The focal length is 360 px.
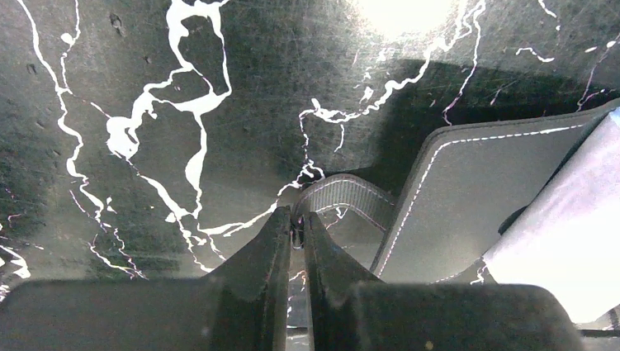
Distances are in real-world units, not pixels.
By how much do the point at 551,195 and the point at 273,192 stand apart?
113 mm

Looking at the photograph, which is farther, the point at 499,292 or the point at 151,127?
the point at 151,127

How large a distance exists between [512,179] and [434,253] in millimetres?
48

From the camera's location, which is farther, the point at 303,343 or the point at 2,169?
the point at 303,343

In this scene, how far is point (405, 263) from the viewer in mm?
158

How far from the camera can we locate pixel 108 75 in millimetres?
110

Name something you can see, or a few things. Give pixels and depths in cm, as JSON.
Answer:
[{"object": "card holder", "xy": [470, 180], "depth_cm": 12.5}]

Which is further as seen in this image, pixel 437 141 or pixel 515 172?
pixel 515 172

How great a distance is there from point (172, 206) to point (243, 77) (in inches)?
2.98

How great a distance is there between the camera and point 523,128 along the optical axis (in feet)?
0.384

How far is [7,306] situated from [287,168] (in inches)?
4.52

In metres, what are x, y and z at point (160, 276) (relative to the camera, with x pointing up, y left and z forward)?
(-0.059, 0.087, 0.205)

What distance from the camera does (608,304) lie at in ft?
0.522

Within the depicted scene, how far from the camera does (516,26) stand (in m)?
0.105

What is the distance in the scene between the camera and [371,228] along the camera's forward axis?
17.8 cm

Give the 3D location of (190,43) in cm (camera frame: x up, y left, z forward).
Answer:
(3.9, 3.5, 10.3)

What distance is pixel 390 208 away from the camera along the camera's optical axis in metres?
0.157

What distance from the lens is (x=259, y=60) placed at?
0.357ft
